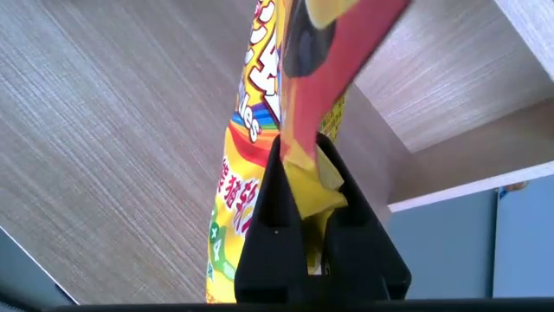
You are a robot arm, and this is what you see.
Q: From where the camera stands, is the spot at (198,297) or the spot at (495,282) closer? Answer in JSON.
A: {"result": "spot at (198,297)"}
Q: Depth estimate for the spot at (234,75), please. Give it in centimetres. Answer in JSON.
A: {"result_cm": 36.3}
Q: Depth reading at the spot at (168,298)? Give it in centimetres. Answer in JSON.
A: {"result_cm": 24.4}
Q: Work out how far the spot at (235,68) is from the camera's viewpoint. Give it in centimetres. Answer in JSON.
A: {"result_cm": 36.9}
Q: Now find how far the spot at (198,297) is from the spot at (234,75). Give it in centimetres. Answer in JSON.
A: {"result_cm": 25.5}
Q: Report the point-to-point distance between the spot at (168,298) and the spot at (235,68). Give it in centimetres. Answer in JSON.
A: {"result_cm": 27.2}
